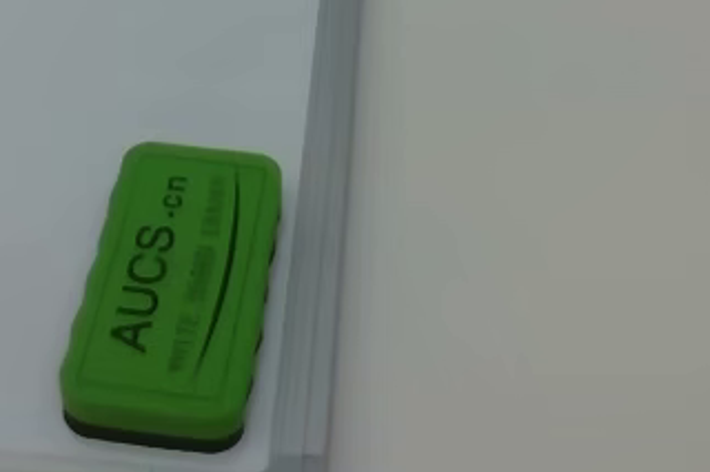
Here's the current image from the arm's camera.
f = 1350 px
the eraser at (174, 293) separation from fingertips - 33.2 centimeters
